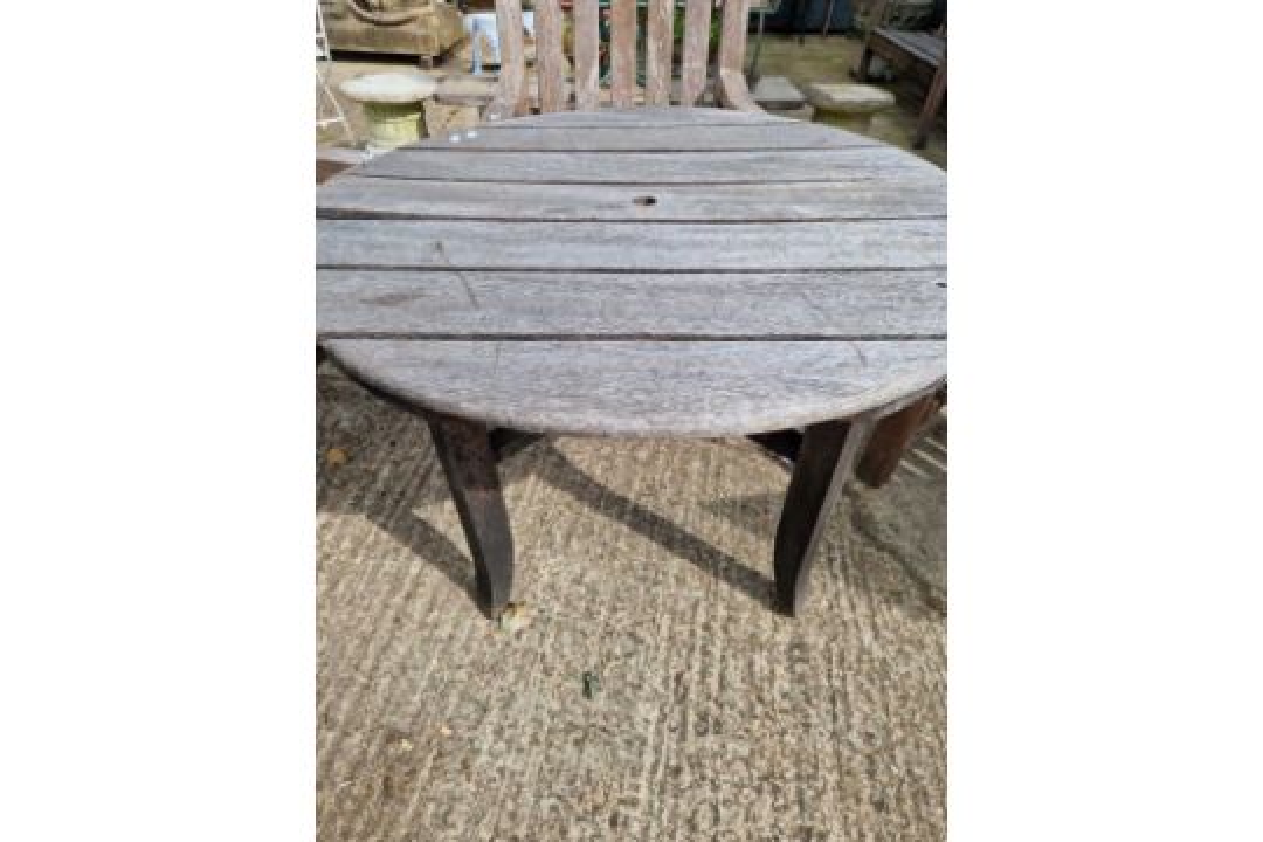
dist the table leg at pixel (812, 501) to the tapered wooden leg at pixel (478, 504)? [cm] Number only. 68
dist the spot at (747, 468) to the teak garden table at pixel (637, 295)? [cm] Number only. 113
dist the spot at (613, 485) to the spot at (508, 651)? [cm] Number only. 60
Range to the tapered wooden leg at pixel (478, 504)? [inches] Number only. 67
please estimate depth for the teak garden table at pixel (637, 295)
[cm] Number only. 141
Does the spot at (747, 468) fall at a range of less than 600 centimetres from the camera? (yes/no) Yes
